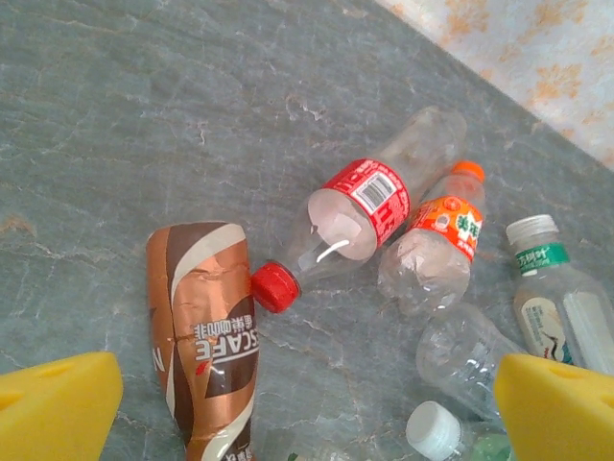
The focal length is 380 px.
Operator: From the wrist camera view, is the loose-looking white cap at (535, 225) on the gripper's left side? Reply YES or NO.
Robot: NO.
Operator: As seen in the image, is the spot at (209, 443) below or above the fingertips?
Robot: Below.
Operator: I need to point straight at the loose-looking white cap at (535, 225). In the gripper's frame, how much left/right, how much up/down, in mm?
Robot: Right by 207 mm / down by 71 mm.
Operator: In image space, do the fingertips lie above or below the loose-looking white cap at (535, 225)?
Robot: Below.
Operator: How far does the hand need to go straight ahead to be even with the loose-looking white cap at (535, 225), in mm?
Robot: 243 mm.
